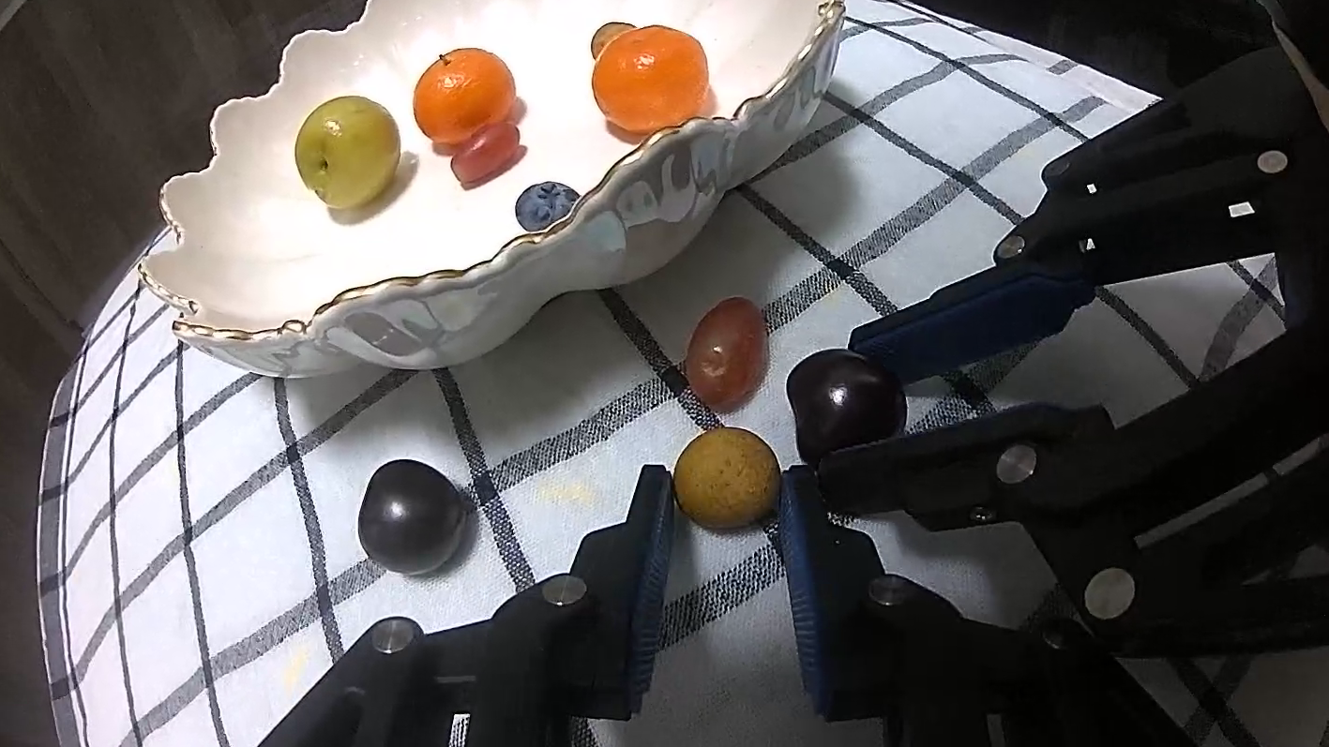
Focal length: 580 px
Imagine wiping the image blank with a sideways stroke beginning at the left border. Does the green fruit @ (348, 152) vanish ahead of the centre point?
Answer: yes
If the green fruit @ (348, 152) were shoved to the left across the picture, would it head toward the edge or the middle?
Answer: the edge
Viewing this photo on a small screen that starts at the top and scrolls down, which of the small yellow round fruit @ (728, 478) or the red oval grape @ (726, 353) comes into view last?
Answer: the small yellow round fruit
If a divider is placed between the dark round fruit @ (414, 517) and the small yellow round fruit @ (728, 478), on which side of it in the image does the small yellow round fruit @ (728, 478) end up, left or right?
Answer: right
